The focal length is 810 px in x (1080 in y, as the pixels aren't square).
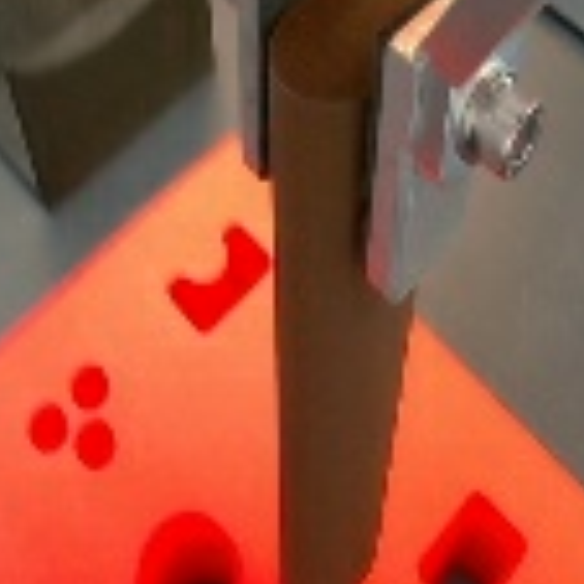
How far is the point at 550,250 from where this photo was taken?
0.412 meters

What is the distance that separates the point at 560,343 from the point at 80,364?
0.222 metres

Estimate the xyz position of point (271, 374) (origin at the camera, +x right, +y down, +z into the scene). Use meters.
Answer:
(-0.008, 0.025, 0.321)

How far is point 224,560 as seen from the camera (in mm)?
305

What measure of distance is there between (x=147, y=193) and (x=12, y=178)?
0.075 meters

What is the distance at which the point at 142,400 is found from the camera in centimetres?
31.6

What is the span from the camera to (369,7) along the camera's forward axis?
136mm

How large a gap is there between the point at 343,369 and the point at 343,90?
0.055 m

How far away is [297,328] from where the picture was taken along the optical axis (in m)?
0.161

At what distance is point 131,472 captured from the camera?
30.2 centimetres

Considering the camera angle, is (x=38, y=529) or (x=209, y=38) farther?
(x=209, y=38)

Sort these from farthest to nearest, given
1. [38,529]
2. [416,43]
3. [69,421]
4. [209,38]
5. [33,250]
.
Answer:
[209,38] → [33,250] → [69,421] → [38,529] → [416,43]

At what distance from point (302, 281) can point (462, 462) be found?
171mm

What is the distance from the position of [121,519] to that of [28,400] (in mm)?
56

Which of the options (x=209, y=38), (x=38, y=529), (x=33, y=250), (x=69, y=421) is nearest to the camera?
(x=38, y=529)

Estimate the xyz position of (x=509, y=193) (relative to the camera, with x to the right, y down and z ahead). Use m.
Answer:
(0.115, -0.038, 0.429)

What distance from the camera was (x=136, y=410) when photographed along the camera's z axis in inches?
12.38

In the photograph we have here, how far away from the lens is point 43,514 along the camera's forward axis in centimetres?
29.5

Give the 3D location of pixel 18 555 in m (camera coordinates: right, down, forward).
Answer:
(-0.099, 0.071, 0.287)

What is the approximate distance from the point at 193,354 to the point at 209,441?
3.1 centimetres

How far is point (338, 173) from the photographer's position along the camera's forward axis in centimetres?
13.3

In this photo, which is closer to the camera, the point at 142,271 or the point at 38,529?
the point at 38,529

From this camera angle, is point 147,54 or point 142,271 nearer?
point 142,271
